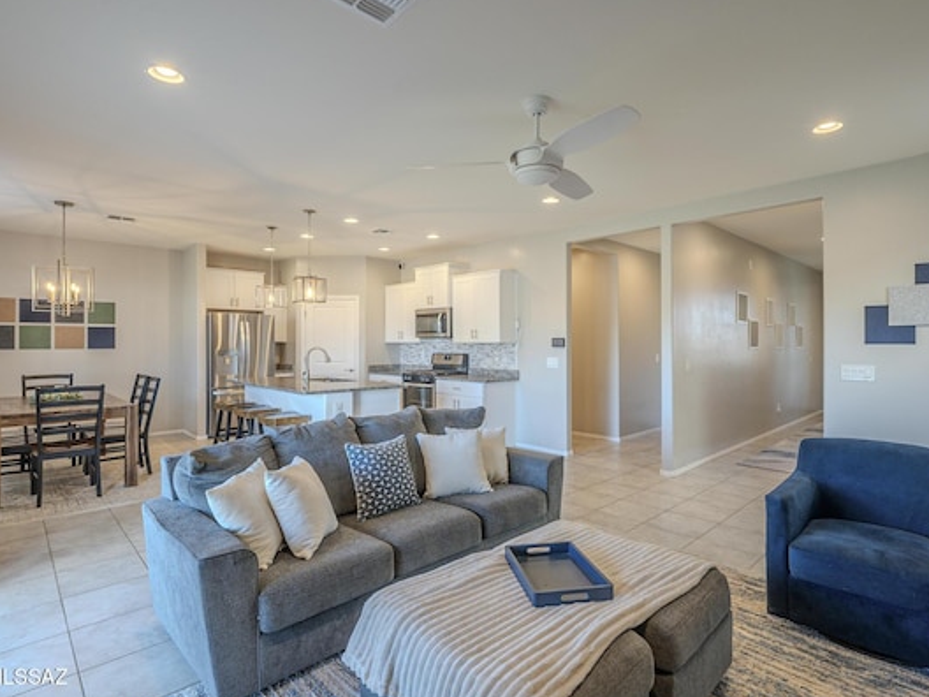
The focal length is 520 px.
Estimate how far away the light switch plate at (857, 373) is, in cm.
405.7
